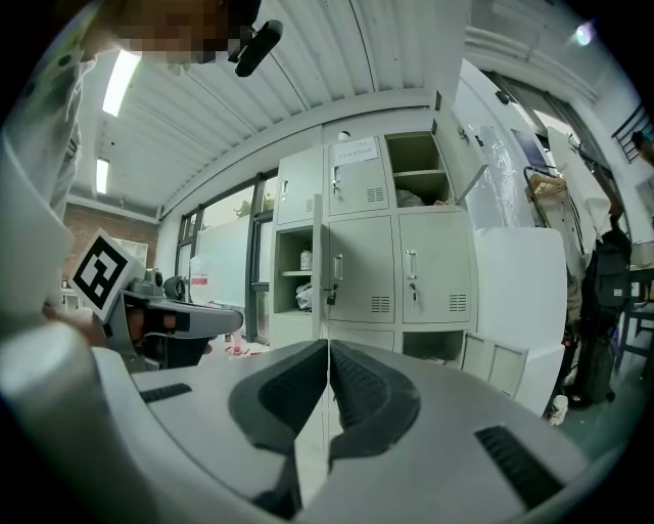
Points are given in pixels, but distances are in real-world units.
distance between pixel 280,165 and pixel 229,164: 1.612 meters
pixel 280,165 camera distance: 0.829 meters
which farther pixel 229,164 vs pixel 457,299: pixel 229,164
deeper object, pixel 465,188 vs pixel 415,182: pixel 415,182
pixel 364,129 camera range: 1.162 meters
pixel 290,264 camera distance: 0.848 meters
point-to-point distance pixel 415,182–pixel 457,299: 0.568 meters
